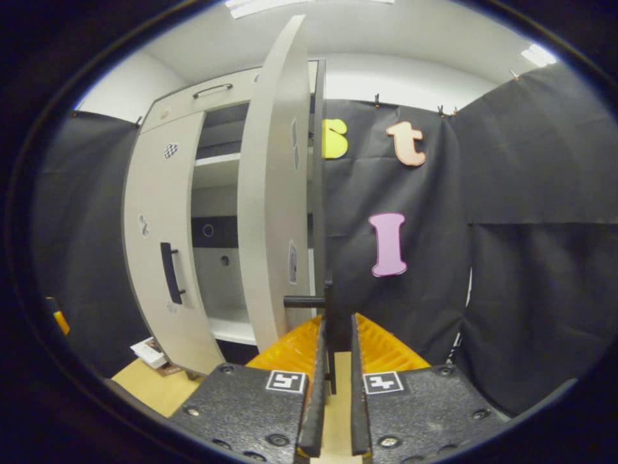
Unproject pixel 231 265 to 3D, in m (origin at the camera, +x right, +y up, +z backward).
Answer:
(-0.296, -0.138, -0.733)

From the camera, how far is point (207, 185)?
62.6 cm

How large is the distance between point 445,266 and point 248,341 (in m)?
0.938

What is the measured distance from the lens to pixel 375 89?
0.907 m

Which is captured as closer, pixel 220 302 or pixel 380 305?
pixel 220 302

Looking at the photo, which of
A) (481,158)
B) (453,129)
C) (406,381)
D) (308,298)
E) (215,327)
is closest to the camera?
(406,381)

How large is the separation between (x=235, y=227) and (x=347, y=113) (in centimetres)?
85.3

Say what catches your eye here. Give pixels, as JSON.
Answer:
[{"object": "small box", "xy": [151, 351]}]

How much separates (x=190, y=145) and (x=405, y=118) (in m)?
1.047

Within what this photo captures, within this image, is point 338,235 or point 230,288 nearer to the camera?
point 230,288

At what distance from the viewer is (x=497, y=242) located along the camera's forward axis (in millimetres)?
625

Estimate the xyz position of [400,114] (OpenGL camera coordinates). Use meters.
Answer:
(0.469, 0.745, -0.882)

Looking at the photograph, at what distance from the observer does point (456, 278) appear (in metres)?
0.834

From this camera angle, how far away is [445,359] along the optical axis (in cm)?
88.4

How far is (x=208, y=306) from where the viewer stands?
2.337 ft

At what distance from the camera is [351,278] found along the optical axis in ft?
3.001

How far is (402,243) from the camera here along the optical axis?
0.877m

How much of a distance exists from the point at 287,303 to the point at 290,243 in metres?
0.060
